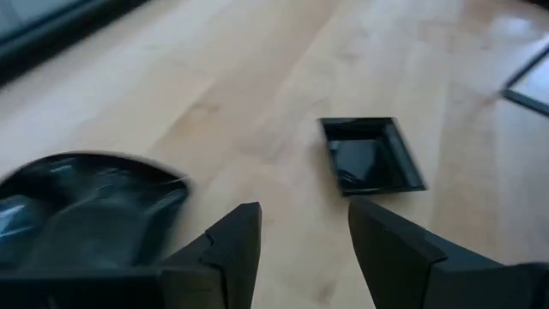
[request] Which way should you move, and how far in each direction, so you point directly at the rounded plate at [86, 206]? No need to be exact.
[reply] 0.11 m to the left, 0.02 m down
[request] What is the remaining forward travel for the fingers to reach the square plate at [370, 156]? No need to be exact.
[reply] 0.09 m
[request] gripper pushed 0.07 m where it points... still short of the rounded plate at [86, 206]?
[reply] nope
